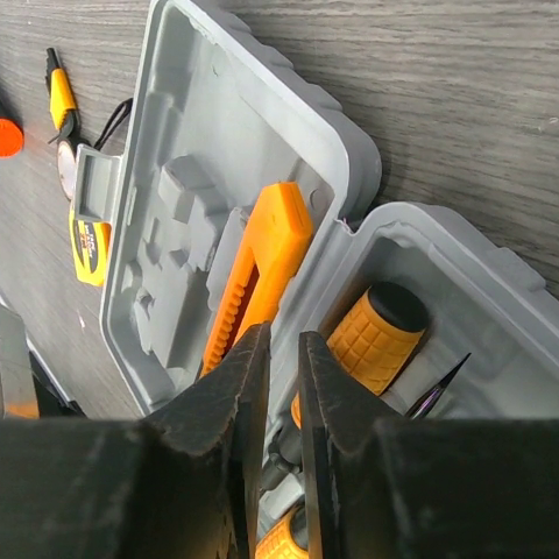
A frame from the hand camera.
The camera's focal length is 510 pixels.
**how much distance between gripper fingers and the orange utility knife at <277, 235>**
About 31 millimeters.

